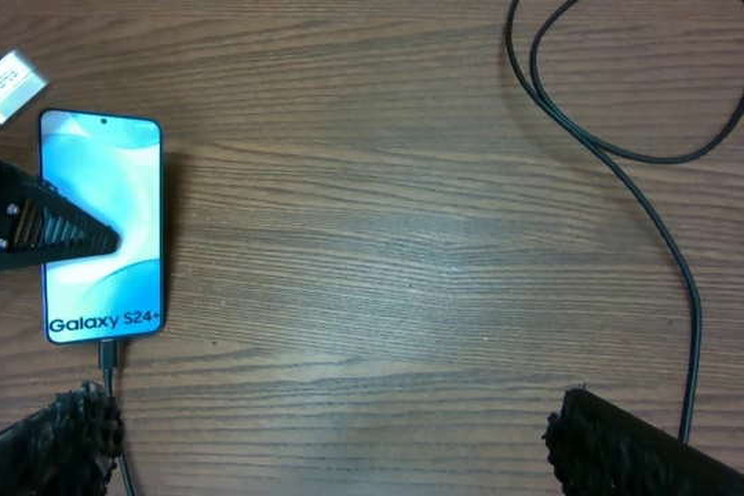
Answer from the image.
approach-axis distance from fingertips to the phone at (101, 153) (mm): 227
